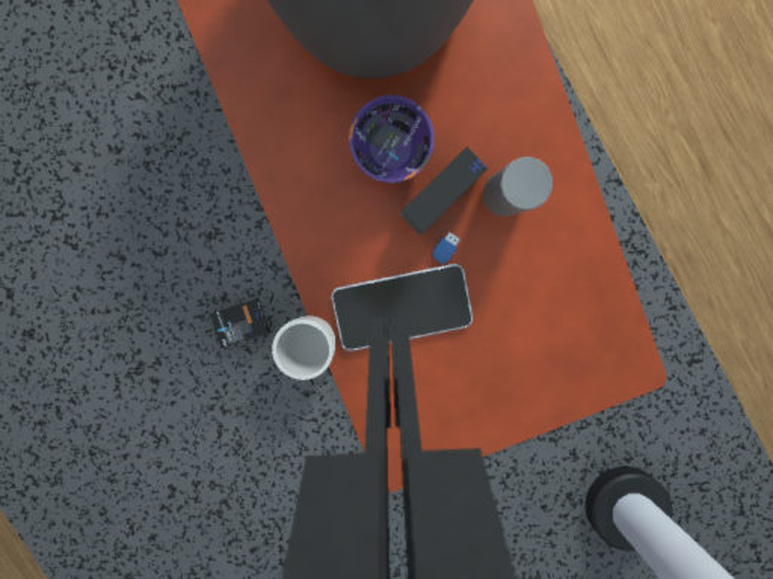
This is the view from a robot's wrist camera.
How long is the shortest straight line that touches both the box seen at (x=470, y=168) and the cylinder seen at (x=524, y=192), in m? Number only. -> 0.01
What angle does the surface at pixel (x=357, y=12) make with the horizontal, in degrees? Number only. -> 89
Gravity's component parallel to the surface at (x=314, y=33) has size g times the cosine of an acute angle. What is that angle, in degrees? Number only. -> 4
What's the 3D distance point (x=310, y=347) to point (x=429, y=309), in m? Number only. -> 0.14
